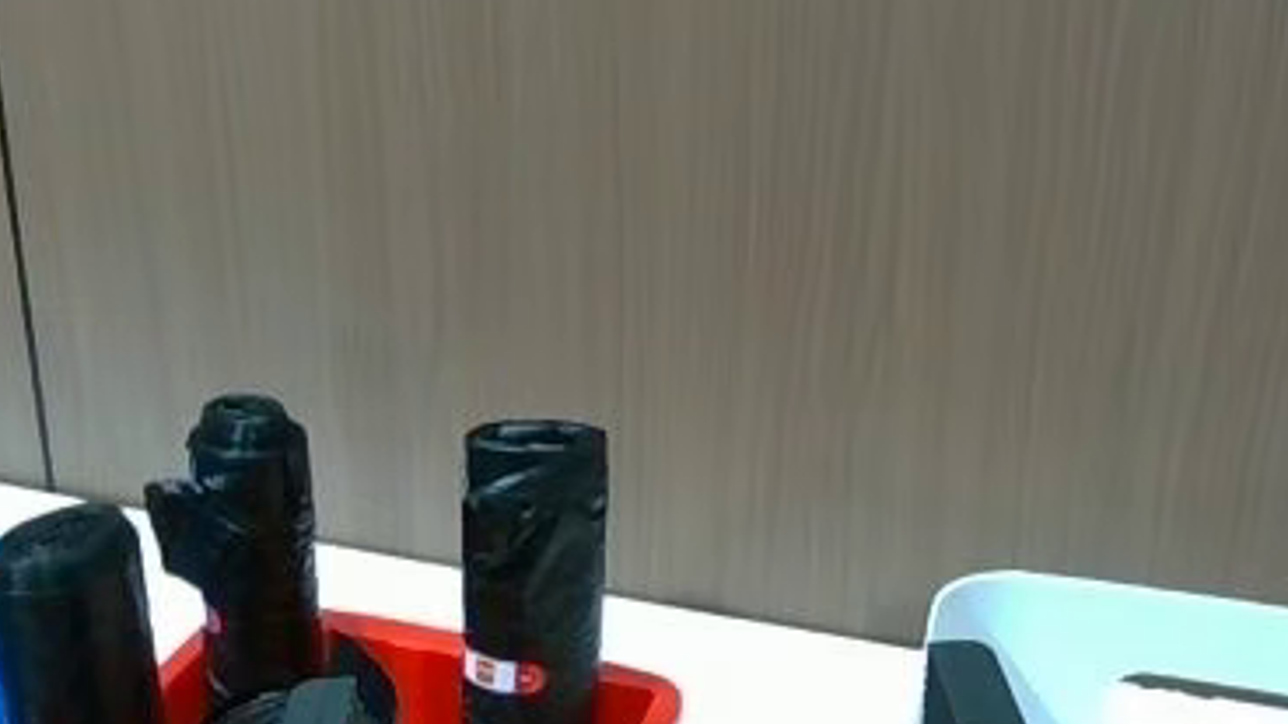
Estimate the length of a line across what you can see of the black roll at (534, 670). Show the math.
Actual size ~ 4.1 cm
Opposite edges: (467, 668), (596, 673)
Apparent size = sqrt((596 - 467)**2 + (673 - 668)**2) = 129 px
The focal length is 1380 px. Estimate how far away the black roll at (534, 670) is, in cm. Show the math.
Depth = focal length * actual size / apparent size = 1380 * 4.1 / 129 = 43.9 cm
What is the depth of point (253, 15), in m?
0.63
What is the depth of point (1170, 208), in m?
0.53
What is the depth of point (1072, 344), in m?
0.56
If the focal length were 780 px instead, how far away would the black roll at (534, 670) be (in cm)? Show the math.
Depth = focal length * actual size / apparent size = 780 * 4.1 / 129 = 24.8 cm
